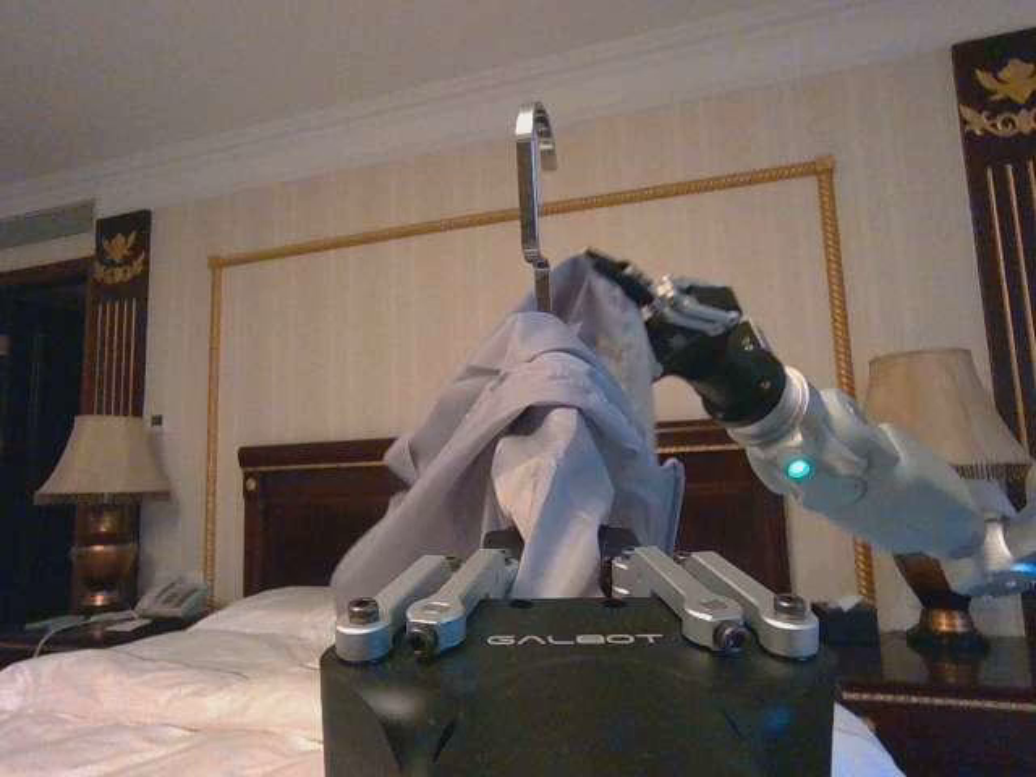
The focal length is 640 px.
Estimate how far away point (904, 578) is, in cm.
161.7
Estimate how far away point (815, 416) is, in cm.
49.8
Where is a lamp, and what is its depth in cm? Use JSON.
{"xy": [106, 470], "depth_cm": 231.3}
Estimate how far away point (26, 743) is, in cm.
114.3
